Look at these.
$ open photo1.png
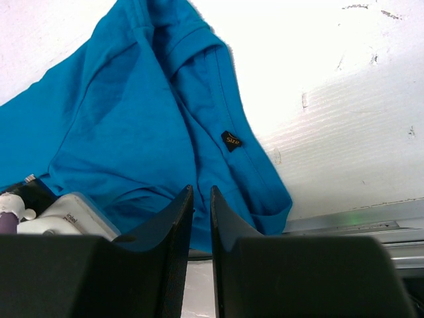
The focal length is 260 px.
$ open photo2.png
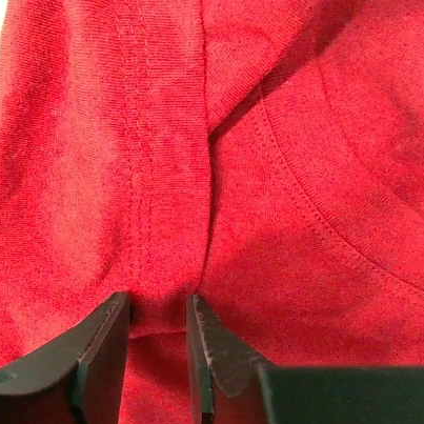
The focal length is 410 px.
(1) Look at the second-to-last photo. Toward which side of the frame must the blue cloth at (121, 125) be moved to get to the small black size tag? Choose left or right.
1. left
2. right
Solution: 2
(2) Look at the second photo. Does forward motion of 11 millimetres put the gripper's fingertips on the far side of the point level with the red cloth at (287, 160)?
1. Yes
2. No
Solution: 2
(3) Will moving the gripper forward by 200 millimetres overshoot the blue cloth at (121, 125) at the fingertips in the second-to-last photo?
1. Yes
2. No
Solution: 1
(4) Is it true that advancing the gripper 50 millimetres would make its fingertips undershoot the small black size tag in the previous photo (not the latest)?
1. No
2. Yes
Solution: 2
